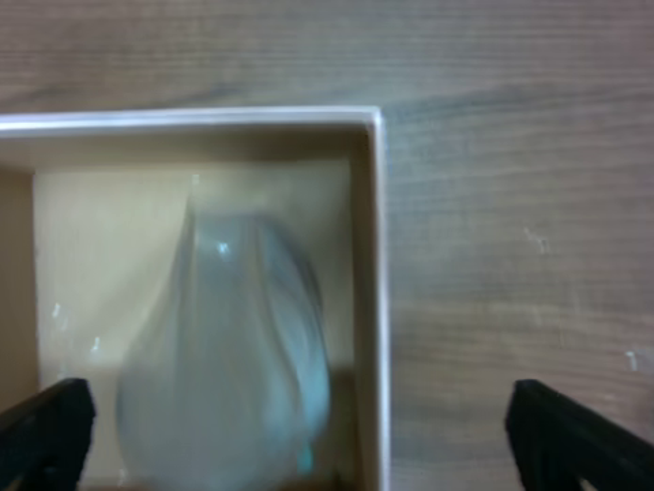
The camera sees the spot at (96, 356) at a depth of 25 cm.
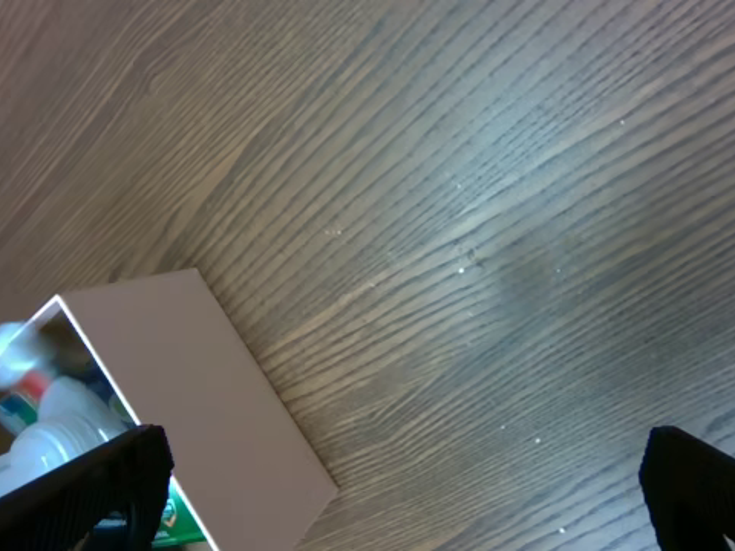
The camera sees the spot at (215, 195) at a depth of 35 cm.
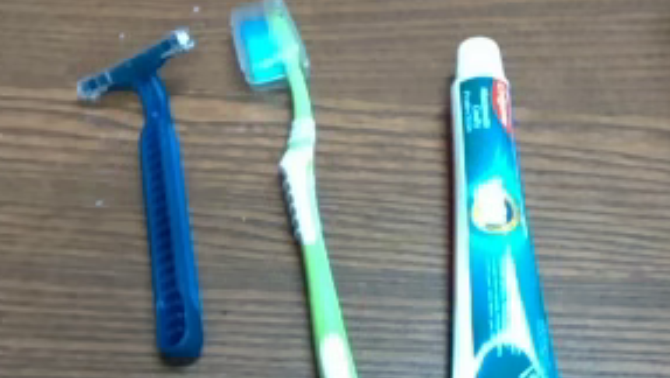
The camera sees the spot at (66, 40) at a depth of 29 cm.
